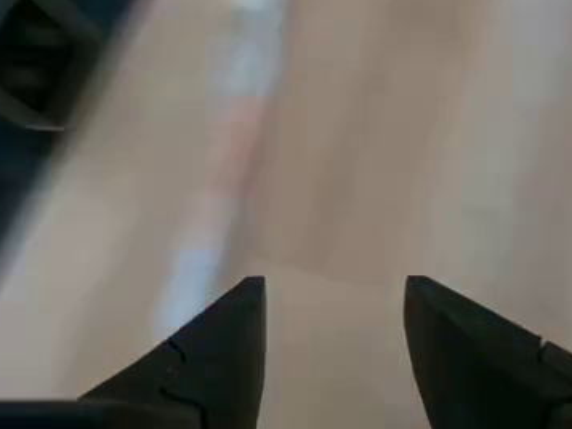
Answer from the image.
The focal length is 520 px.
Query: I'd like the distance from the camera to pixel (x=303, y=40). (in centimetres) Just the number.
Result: 18.4
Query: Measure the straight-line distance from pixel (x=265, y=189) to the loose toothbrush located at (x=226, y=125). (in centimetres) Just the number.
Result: 3.0
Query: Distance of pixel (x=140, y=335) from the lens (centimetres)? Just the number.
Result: 16.1
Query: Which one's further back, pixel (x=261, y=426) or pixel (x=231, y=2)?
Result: pixel (x=231, y=2)
